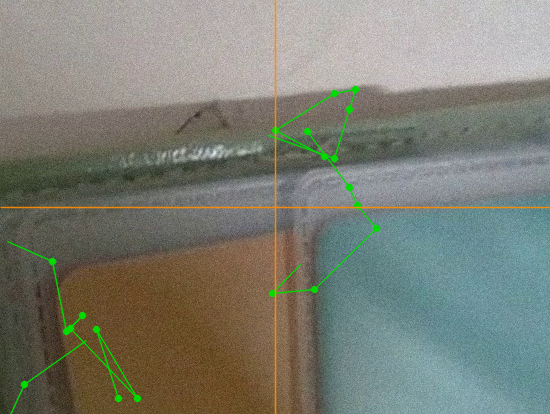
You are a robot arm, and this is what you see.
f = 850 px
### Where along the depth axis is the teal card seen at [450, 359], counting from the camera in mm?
98mm

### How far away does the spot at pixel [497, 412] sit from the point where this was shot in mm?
101mm

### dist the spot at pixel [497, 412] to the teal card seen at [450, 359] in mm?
11mm

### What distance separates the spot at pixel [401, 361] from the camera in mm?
96mm

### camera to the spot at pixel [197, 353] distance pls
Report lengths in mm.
87mm

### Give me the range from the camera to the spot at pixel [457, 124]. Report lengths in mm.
100mm

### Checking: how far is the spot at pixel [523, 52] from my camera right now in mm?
102mm

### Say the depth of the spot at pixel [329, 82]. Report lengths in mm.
93mm

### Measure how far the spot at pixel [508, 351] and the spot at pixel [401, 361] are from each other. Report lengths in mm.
15mm

